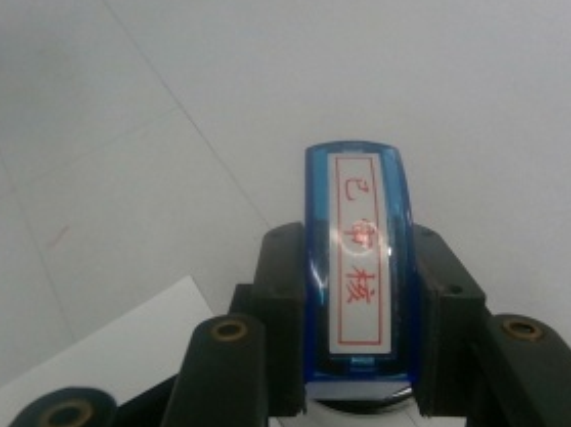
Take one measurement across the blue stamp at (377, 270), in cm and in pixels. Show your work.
True span ≈ 2.1 cm
Opposite edges: (308, 270), (416, 270)
Apparent span = 416 - 308 = 108 px
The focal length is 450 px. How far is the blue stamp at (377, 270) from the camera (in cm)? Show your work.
Depth = focal length × true span / apparent span = 450 × 2.1 / 108 = 8.8 cm
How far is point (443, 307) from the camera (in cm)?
7.5
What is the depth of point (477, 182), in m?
0.20
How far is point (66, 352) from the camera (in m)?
0.18
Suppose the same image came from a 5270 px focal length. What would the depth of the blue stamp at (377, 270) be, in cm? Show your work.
Depth = focal length × true span / apparent span = 5270 × 2.1 / 108 = 102.5 cm
